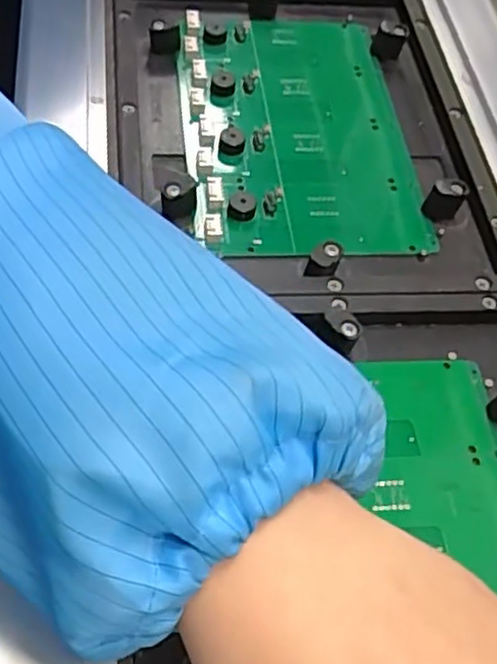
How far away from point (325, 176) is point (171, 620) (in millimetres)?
274

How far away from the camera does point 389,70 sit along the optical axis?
0.43 metres

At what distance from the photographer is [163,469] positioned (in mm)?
123

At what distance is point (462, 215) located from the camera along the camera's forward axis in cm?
35.6

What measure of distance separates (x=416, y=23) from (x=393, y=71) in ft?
0.12

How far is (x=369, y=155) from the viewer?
375 mm

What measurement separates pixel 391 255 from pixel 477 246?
0.04 metres

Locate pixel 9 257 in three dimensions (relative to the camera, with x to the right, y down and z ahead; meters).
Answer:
(-0.056, -0.017, 0.154)

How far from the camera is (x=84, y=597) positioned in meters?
0.12

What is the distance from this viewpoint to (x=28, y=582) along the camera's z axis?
0.16 metres

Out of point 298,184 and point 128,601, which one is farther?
point 298,184

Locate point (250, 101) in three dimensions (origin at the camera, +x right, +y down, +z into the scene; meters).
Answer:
(0.000, -0.125, 0.386)

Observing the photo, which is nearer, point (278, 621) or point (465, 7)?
point (278, 621)

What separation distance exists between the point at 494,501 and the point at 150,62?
0.30 meters

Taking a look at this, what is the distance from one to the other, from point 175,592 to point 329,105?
0.32 metres

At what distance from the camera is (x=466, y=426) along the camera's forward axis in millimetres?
282

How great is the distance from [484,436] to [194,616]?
0.606 feet

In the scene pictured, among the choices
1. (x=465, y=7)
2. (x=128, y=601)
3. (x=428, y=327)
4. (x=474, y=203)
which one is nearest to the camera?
(x=128, y=601)

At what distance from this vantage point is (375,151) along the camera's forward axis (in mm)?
377

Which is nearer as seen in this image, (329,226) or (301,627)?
(301,627)

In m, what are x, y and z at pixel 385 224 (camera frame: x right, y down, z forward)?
(0.066, -0.052, 0.344)

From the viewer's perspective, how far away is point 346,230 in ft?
1.11

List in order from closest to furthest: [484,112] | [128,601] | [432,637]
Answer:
[128,601], [432,637], [484,112]
